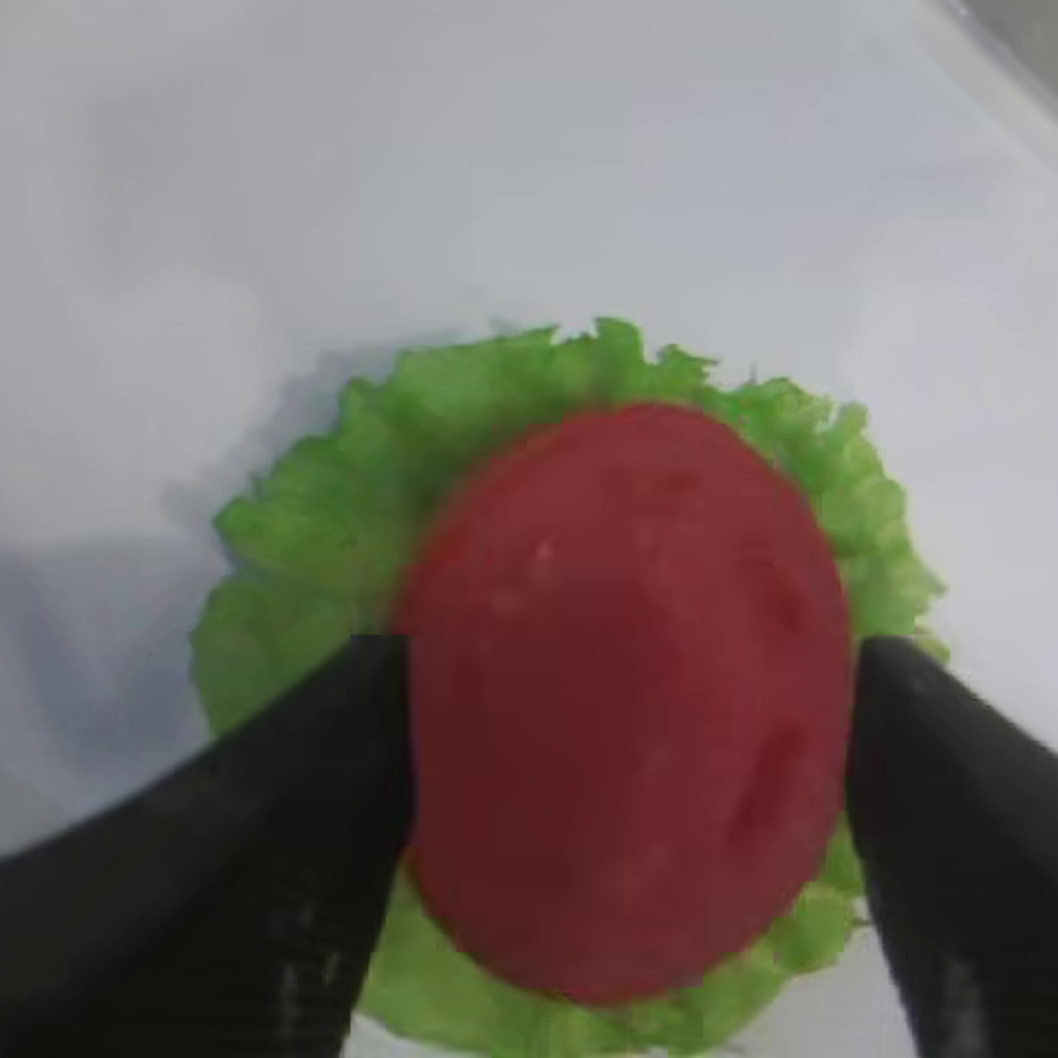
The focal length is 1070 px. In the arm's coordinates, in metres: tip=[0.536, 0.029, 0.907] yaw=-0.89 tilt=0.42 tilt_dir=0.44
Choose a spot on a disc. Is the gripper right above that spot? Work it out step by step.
Disc: pixel (620, 704)
Going straight down, the gripper lands at: (633, 713)
Error right in the image ≈ -0.002 m
Error up in the image ≈ 0.001 m
Image right, in the arm's axes = (cos(yaw), sin(yaw)) = (cos(-0.89), sin(-0.89)) = (0.629, -0.777)
Image up, in the arm's axes = (-sin(yaw), cos(yaw)) = (0.777, 0.629)
Move = error right * image right + error up * image up = -0.002 * (0.629, -0.777) + 0.001 * (0.777, 0.629) = (0.000, 0.002) m
New position = tip + move = (0.536, 0.029) + (0.000, 0.002) = (0.536, 0.031) m
Distance to move = sqrt(0.000^2 + 0.002^2) = 0.002 m
Lined up (within 0.02 m)? 0.002 < 0.02, so yes
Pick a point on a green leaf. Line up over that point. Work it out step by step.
Green leaf: pixel (292, 574)
Going straight down, the gripper lands at: (633, 713)
Error right in the image ≈ -0.047 m
Error up in the image ≈ 0.014 m
Image right, in the arm's axes = (cos(yaw), sin(yaw)) = (cos(-0.89), sin(-0.89)) = (0.629, -0.777)
Image up, in the arm's axes = (-sin(yaw), cos(yaw)) = (0.777, 0.629)
Move = error right * image right + error up * image up = -0.047 * (0.629, -0.777) + 0.014 * (0.777, 0.629) = (-0.019, 0.045) m
New position = tip + move = (0.536, 0.029) + (-0.019, 0.045) = (0.517, 0.074) m
Distance to move = sqrt((-0.019)^2 + 0.045^2) = 0.049 m
Lined up before moving (within 0.02 m)? 0.049 >= 0.02, so no
